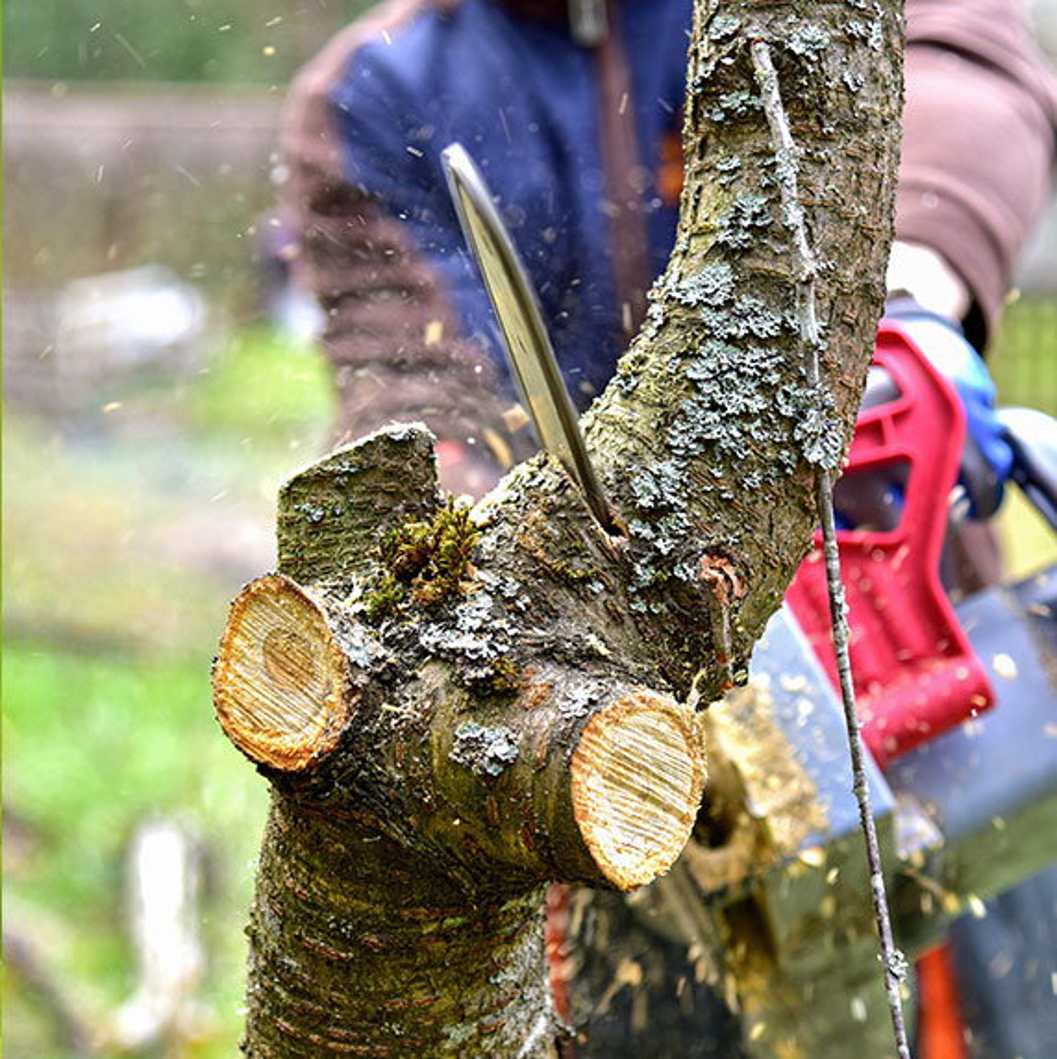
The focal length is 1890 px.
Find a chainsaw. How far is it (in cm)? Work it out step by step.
Location: (793, 737)
Endpoints: (808, 1048), (889, 323)
Apparent size = √((889 − 808)² + (1048 − 323)²) = 730 px
Real size ≈ 30.6 cm
Distance from the camera = focal length × real size / apparent size = 1890 × 30.6 / 730 = 79.2 cm
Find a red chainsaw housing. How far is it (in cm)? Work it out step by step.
Location: (900, 567)
Endpoints: (896, 756), (900, 330)
Apparent size = √((900 − 896)² + (756 − 330)²) = 426 px
Real size ≈ 17.8 cm
Distance from the camera = focal length × real size / apparent size = 1890 × 17.8 / 426 = 79.0 cm
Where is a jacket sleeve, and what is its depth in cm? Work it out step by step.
Location: (387, 265)
Endpoints: (313, 62), (498, 461)
Apparent size = √((498 − 313)² + (461 − 62)²) = 440 px
Real size ≈ 25.2 cm
Distance from the camera = focal length × real size / apparent size = 1890 × 25.2 / 440 = 108.2 cm
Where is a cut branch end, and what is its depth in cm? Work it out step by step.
Location: (280, 676)
Endpoints: (269, 574), (291, 771)
Apparent size = √((291 − 269)² + (771 − 574)²) = 198 px
Real size ≈ 6.2 cm
Distance from the camera = focal length × real size / apparent size = 1890 × 6.2 / 198 = 59.2 cm
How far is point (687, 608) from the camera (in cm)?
60.8
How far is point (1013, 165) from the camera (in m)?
1.134
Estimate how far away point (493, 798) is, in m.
0.578
